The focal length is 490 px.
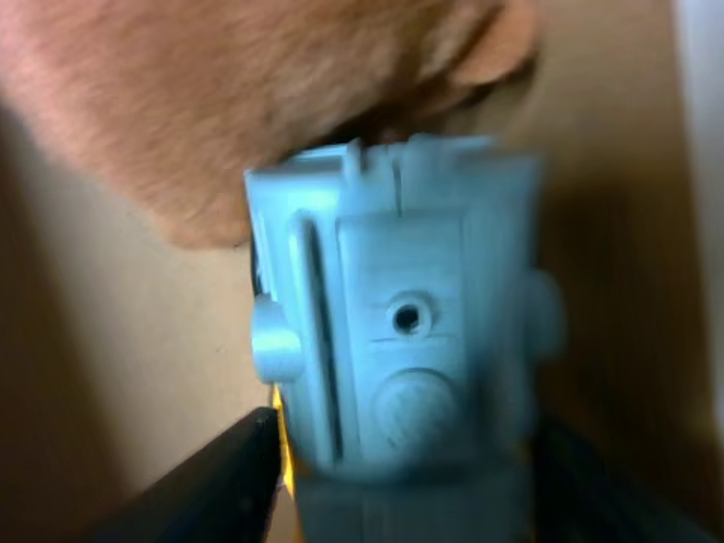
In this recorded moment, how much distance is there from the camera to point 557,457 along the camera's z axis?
80 millimetres

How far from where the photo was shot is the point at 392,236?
0.257 ft

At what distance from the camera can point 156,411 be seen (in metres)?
0.156

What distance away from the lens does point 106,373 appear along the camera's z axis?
0.151 metres

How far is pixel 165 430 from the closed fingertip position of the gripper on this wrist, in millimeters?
94

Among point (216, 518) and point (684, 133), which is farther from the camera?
point (684, 133)

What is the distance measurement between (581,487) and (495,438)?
0.054 feet

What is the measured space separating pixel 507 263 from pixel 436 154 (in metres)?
0.021

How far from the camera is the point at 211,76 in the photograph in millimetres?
89

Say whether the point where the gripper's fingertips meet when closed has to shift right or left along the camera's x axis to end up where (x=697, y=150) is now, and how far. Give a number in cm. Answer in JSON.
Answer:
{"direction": "right", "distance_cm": 13.4}

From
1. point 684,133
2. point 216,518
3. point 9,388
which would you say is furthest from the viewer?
point 684,133

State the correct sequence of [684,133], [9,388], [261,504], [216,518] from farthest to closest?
1. [684,133]
2. [9,388]
3. [261,504]
4. [216,518]

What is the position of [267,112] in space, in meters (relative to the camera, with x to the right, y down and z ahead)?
(-0.018, -0.031, 0.096)

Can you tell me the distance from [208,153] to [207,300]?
0.068m

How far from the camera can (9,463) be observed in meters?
0.147

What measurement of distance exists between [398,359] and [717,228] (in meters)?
0.197

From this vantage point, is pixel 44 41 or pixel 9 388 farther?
pixel 9 388

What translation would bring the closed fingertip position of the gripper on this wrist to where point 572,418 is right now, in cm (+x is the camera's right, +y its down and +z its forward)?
(7.9, 2.7, 10.1)

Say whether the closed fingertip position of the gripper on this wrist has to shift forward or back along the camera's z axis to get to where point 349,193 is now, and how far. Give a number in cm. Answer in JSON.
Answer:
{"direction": "back", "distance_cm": 1.7}

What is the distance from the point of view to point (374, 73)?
98mm

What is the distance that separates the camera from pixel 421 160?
76mm

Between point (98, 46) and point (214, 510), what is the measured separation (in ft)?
0.245

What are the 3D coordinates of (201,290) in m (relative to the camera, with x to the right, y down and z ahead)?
(-0.049, 0.006, 0.155)

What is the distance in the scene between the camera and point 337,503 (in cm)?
8.9

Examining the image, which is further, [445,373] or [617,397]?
[617,397]

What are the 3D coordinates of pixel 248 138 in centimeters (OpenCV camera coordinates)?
(-2.2, -2.6, 9.9)

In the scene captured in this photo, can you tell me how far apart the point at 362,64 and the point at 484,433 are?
2.88 inches
